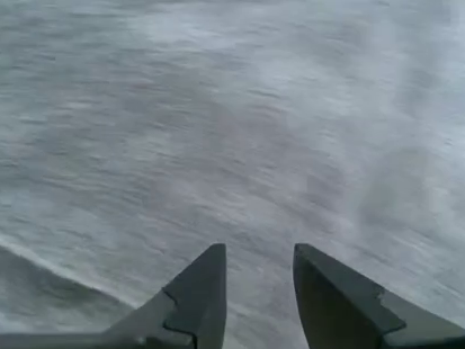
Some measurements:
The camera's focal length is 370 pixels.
The range from the camera to the cloth seen at (110, 130) is 17 cm.
Measured in the wrist cam image, the cloth seen at (110, 130)'s vertical distance from the end effector's aim line is 3 cm up.
To center on the cloth seen at (110, 130), the arm must translate left.
